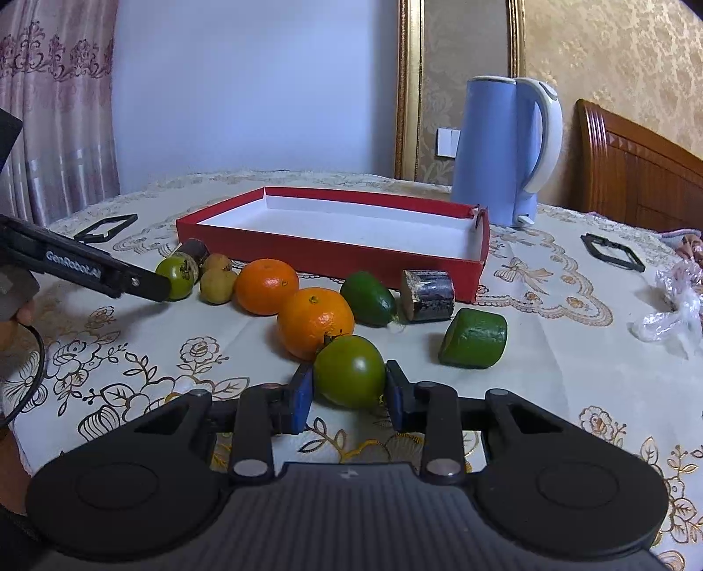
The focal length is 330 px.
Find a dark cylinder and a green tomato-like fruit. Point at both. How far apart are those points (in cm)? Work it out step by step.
Dark cylinder: at (428, 290), depth ≈ 20.9 cm
Green tomato-like fruit: at (349, 371), depth ≈ 12.8 cm
Difference in the image plane ≈ 6.1 cm
Depth difference = 20.9 - 12.8 = 8.1 cm
Straight-line distance = √(difference in the image plane² + depth difference²) = √(6.1² + 8.1²) = 10.1 cm
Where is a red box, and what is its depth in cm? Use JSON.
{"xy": [334, 252], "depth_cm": 26.5}
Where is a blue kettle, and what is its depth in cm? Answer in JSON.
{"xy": [505, 149], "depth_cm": 40.5}
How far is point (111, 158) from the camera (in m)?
1.12
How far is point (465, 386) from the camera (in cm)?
16.5
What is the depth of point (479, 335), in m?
0.17
